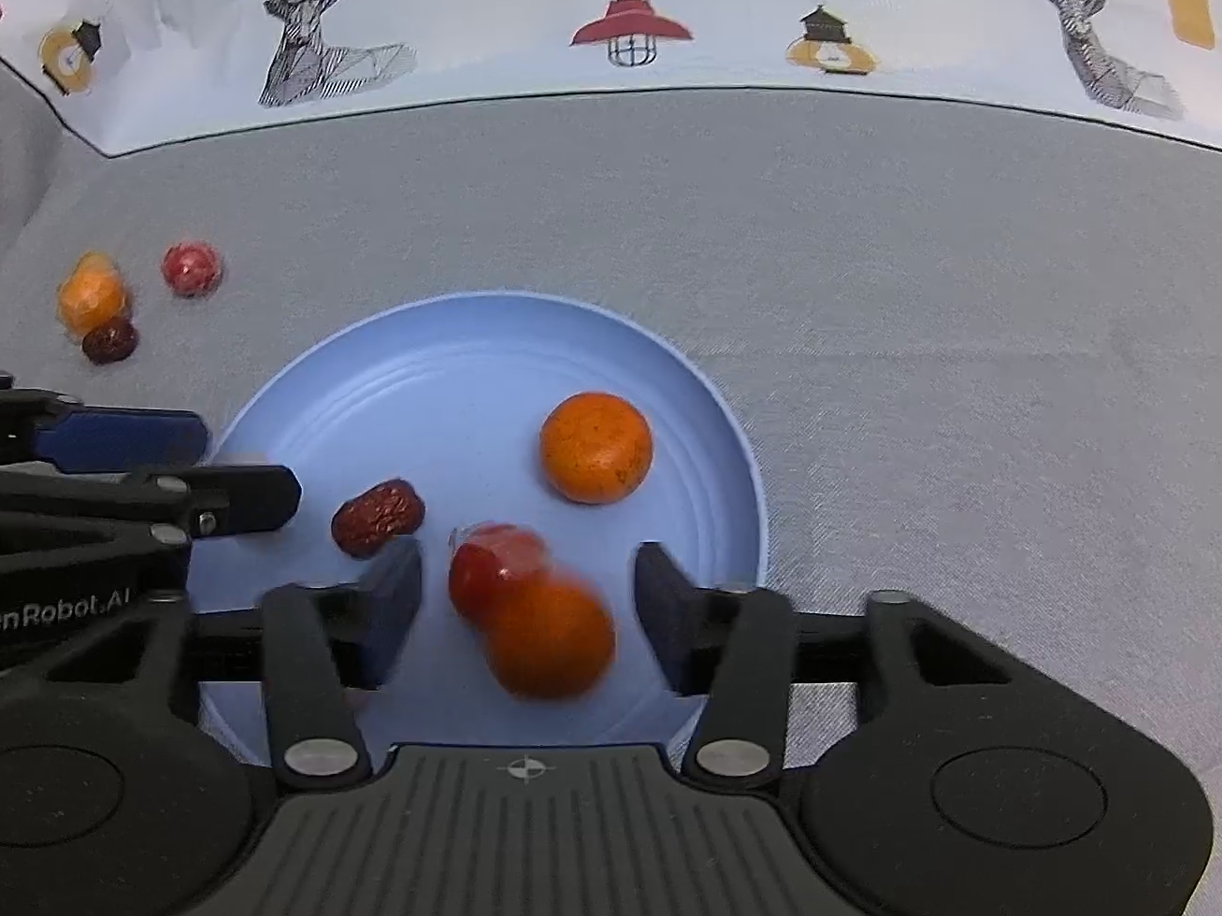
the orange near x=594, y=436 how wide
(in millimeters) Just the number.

37

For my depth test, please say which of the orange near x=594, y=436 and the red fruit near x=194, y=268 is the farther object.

red fruit

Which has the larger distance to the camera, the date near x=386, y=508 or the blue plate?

blue plate

